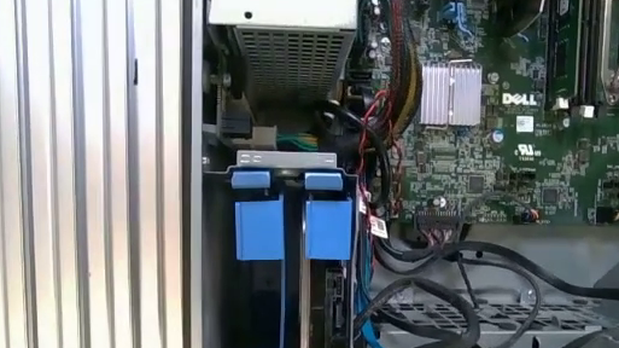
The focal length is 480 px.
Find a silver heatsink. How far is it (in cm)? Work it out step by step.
Pixel: (451, 93)
Edges: (451, 63), (451, 125)
Apparent size = 125 - 63 = 62 px
Real size ~ 4.4 cm
Depth = focal length * real size / apparent size = 480 * 4.4 / 62 = 34.1 cm
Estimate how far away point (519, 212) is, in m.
0.365
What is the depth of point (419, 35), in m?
0.347
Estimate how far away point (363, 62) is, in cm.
34.3
